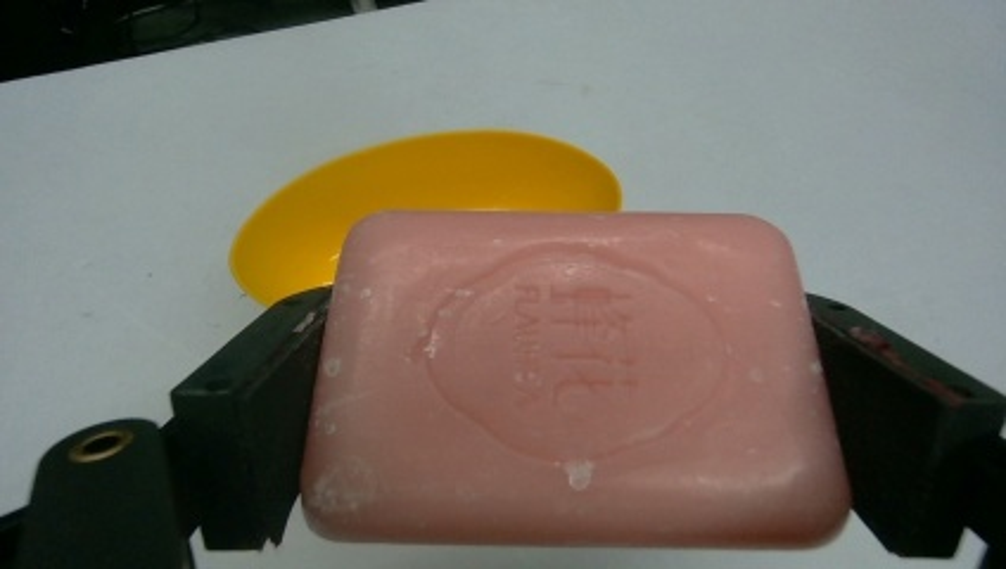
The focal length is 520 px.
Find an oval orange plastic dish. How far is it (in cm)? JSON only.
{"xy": [466, 169], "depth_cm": 19.5}
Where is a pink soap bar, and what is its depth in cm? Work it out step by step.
Position in the image: (570, 394)
Endpoints: (318, 374), (821, 382)
Size in the image = sqrt((821 - 318)^2 + (382 - 374)^2) = 503 px
Physical size: about 7.2 cm
Distance from the camera = focal length * physical size / size in the image = 520 * 7.2 / 503 = 7.4 cm
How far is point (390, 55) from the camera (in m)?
0.304
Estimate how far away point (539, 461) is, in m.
0.067
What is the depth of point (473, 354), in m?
0.073
